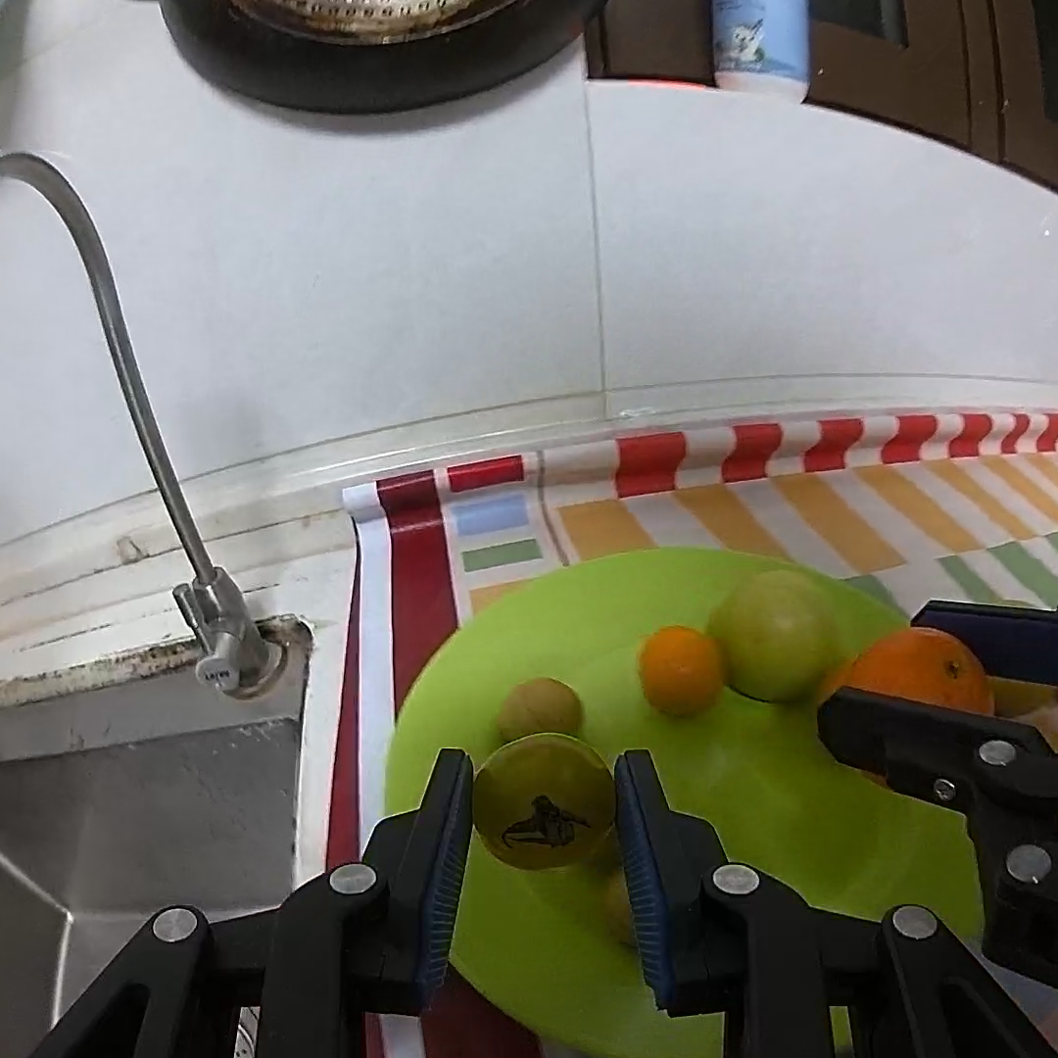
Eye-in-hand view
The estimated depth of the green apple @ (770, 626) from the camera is 20.3 centimetres.
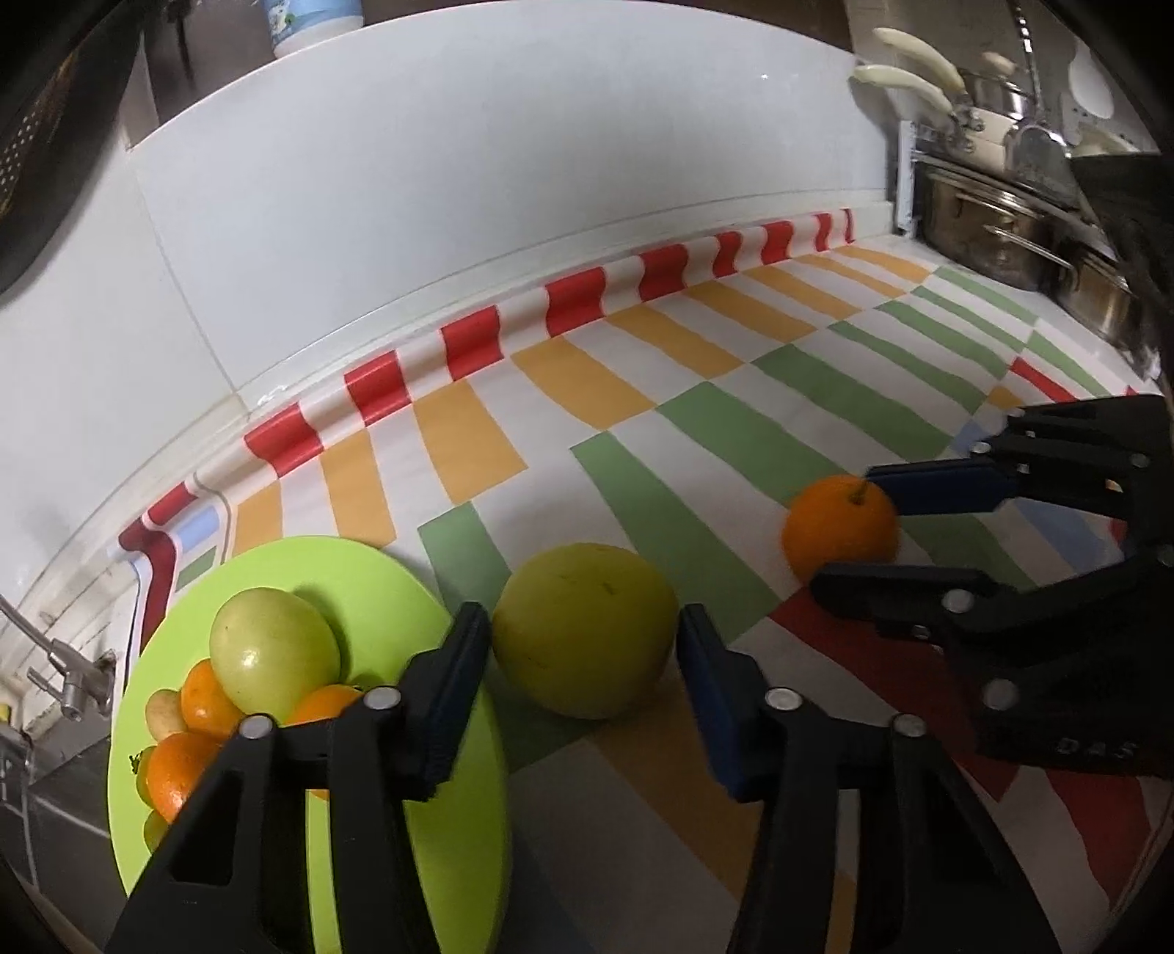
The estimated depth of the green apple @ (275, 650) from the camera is 11.3 centimetres.
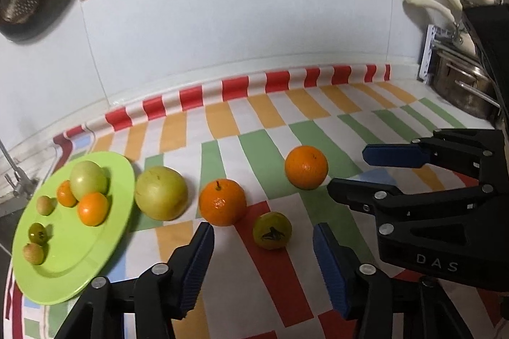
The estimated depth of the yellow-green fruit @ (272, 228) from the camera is 15.4 centimetres.
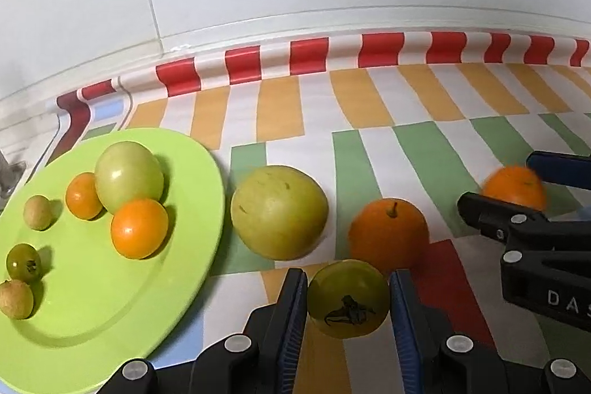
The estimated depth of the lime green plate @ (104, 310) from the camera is 15.3 centimetres.
